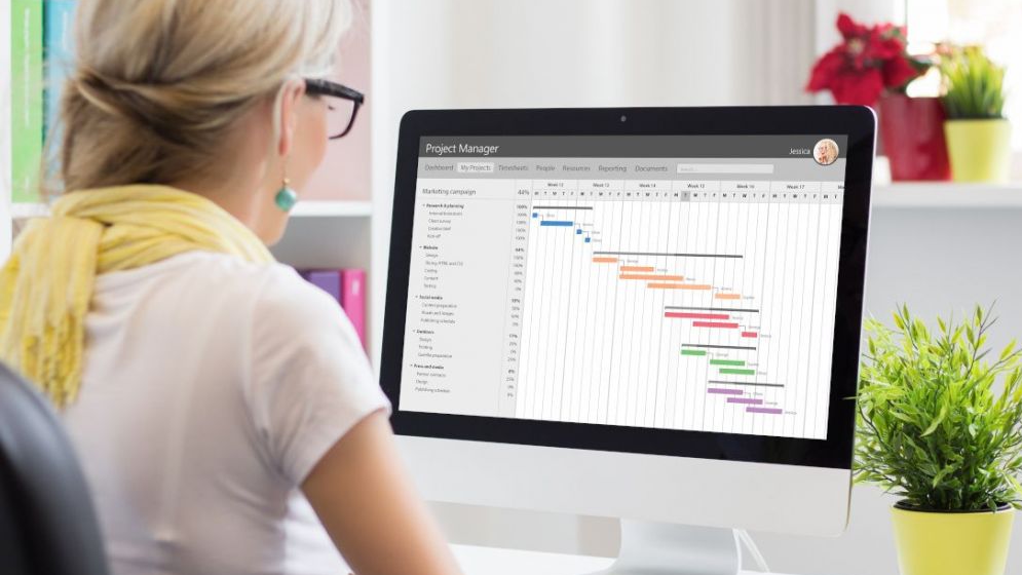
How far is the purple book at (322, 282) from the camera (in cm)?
319.1
